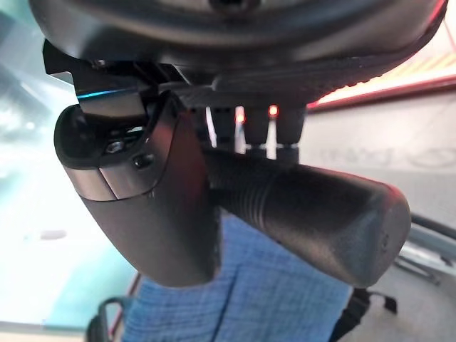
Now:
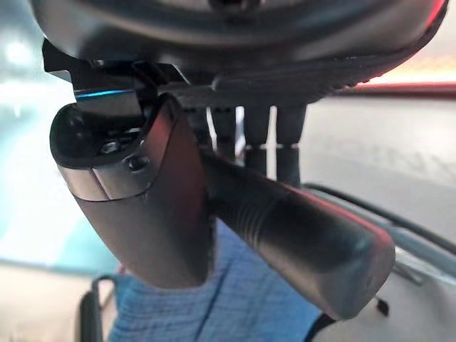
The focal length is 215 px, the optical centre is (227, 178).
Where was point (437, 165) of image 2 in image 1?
[442, 157]
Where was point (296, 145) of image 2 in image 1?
on the gripper
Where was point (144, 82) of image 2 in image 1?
on the gripper
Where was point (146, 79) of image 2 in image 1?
on the gripper
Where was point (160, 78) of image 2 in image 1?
on the gripper
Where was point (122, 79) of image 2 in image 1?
on the gripper
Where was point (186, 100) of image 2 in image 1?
on the gripper
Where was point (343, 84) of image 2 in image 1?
on the gripper
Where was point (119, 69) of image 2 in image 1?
on the gripper
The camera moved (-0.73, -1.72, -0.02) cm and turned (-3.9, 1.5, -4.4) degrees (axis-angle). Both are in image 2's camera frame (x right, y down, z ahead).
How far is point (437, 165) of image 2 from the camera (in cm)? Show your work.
Match in image 1: (442, 157)
Lens distortion: small
Corrected for the turn = (442, 157) rotated by (3.9, -1.5, 4.4) degrees = (434, 159)
Parallax in y = 159 - 165 = -6 px, too small to triangulate
Estimated depth ≈ 64.4 cm
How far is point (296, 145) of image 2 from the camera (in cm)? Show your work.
Match in image 1: it moves with the camera, so can't triangulate
Estimated depth ≈ 13.7 cm
